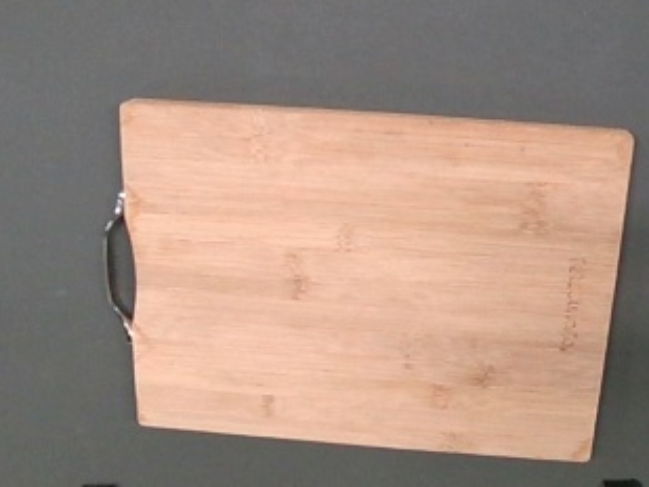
From this photo, how wide is the cutting board? Use mm. Leave out the unit. Answer: 327
distance camera the cutting board
Use mm. Leave out the unit. Answer: 553
